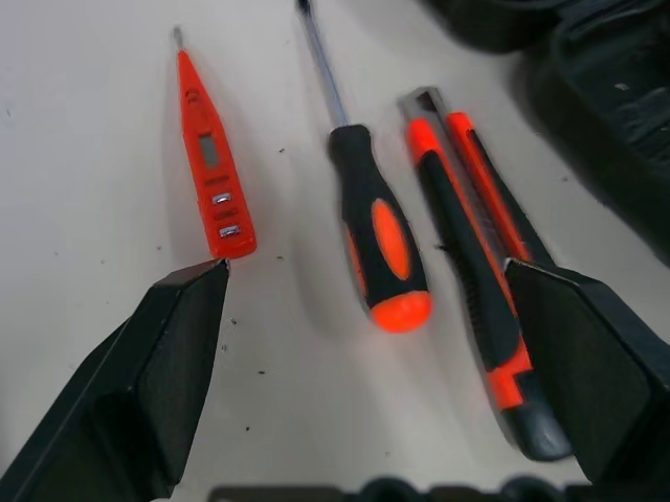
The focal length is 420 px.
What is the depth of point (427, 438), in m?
0.141
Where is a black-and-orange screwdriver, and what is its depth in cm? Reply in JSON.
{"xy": [382, 246], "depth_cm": 14.8}
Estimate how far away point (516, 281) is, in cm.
9.9
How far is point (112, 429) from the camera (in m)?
0.060
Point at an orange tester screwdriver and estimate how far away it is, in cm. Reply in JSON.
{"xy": [224, 211], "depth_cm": 15.9}
